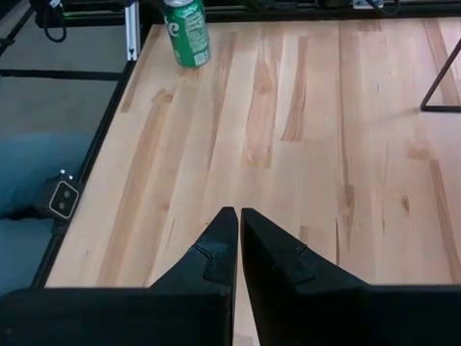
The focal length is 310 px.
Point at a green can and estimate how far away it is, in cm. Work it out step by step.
Pixel: (184, 13)
Opposite edges: (169, 35), (207, 29)
Apparent size = √((207 - 169)² + (35 - 29)²) = 38 px
Physical size ≈ 6.3 cm
Distance from the camera = focal length × physical size / apparent size = 310 × 6.3 / 38 = 51.4 cm
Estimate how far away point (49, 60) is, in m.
2.02
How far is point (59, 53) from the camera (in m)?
2.04
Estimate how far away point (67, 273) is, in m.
0.41
